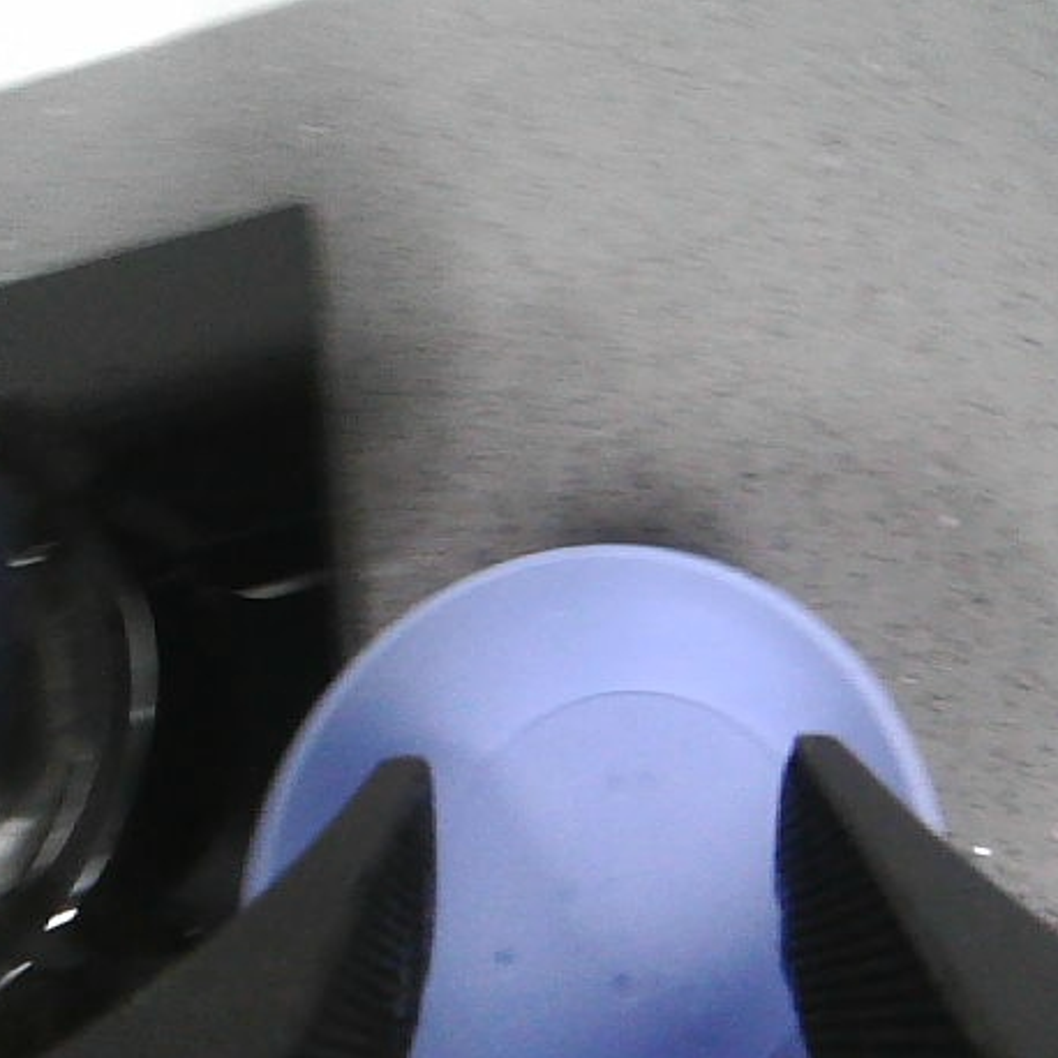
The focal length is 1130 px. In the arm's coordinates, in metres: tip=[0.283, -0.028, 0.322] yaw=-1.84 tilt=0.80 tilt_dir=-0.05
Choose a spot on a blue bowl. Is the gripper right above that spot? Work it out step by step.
Blue bowl: pixel (604, 701)
Going straight down, the gripper lands at: (784, 940)
Error right in the image ~ -0.044 m
Error up in the image ~ 0.064 m
Image right, in the arm's axes = (cos(yaw), sin(yaw)) = (cos(-1.84), sin(-1.84)) = (-0.266, -0.964)
Image up, in the arm's axes = (-sin(yaw), cos(yaw)) = (0.964, -0.266)
Move = error right * image right + error up * image up = -0.044 * (-0.266, -0.964) + 0.064 * (0.964, -0.266) = (0.073, 0.025) m
Goal = tip + move = (0.283, -0.028) + (0.073, 0.025) = (0.356, -0.003) m
Distance to move = sqrt(0.073**2 + 0.025**2) = 0.077 m
Lined up (within 0.02 m)? 0.077 >= 0.02, so no
